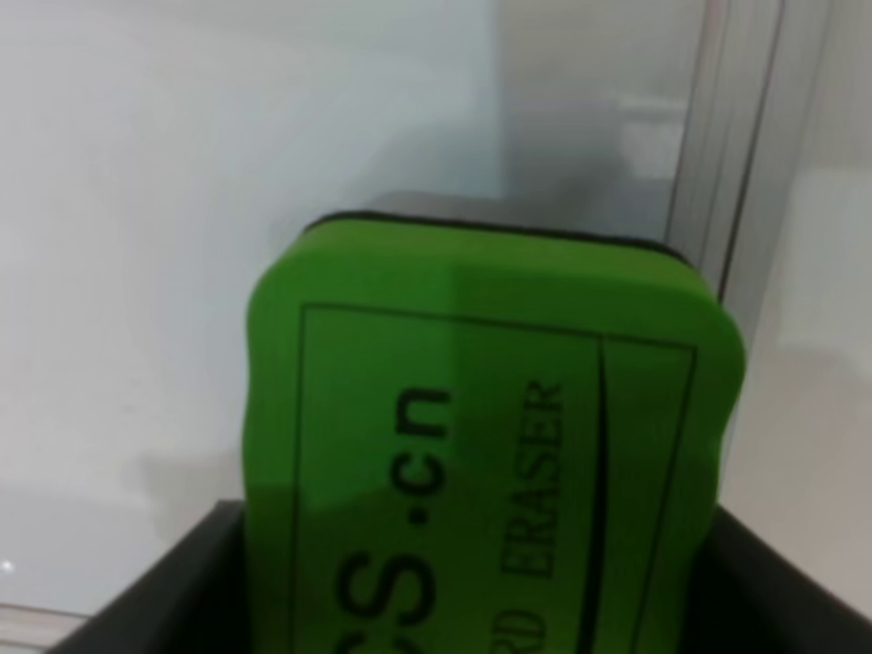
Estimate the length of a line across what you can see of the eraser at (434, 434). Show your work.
True size ~ 5.5 cm
Opposite edges: (243, 434), (722, 434)
Size in the image = 722 - 243 = 479 px
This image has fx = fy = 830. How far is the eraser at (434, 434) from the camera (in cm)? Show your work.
Distance = focal length * true size / size in the image = 830 * 5.5 / 479 = 9.5 cm
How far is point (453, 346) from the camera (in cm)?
9.3
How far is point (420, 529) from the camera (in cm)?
9.9
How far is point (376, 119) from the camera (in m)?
0.135
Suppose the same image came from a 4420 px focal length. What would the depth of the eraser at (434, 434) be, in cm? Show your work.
Distance = focal length * true size / size in the image = 4420 * 5.5 / 479 = 50.8 cm
